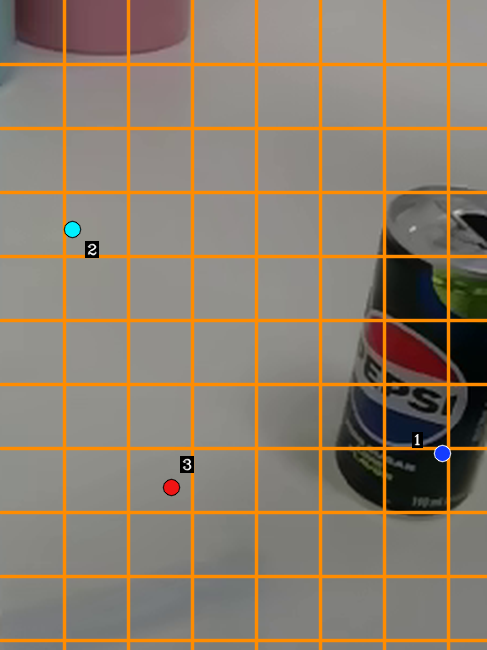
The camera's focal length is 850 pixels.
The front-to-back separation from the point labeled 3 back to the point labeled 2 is 0.13 m.
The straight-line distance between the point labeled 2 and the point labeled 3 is 0.18 m.
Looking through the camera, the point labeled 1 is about 0.27 m away.
